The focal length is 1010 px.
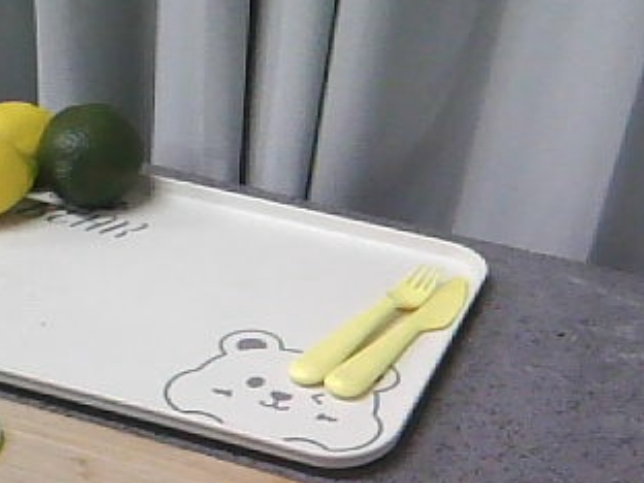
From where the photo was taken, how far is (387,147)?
2.524 ft

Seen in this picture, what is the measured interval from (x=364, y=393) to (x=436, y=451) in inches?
2.19

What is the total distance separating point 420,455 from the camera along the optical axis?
0.494m

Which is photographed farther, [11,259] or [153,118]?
[153,118]

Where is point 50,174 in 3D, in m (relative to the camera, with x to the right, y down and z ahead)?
(-0.177, -0.043, 0.693)

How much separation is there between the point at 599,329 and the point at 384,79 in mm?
241

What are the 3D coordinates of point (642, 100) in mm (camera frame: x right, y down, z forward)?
(217, -96, 681)

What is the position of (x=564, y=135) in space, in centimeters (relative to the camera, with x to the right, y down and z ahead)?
(17.3, -7.6, 71.9)

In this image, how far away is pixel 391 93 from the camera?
2.442 ft

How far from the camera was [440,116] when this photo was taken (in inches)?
30.51

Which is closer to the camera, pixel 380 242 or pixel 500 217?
pixel 380 242

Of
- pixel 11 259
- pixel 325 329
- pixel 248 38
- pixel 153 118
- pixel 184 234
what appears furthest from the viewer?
pixel 153 118

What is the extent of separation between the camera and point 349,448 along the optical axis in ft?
1.594

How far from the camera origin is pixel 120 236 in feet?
2.245

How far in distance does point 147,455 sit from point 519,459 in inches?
7.11

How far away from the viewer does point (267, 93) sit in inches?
30.10

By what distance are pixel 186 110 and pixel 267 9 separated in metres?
0.102

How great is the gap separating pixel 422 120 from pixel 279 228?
143mm

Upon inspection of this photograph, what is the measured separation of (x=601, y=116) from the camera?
2.269ft

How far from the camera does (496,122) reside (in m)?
0.762

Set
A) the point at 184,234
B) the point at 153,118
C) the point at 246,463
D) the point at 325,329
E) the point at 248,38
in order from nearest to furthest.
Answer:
1. the point at 246,463
2. the point at 325,329
3. the point at 184,234
4. the point at 248,38
5. the point at 153,118

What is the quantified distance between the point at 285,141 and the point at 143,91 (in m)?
0.144

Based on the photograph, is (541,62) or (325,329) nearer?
(325,329)
